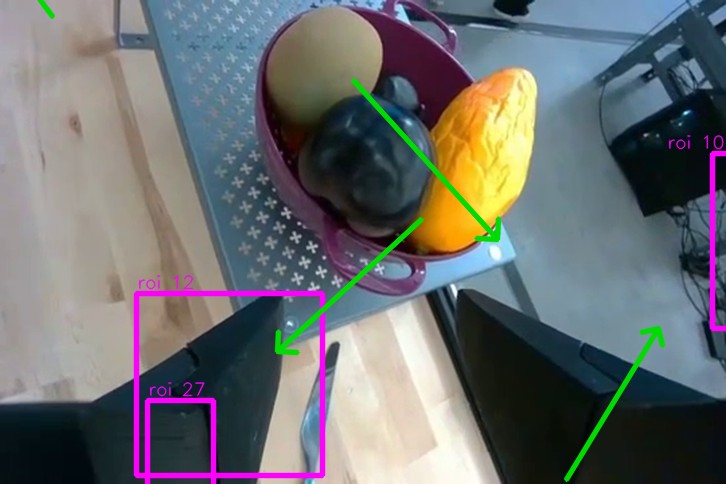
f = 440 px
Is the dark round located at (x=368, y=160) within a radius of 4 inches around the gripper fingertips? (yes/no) Yes
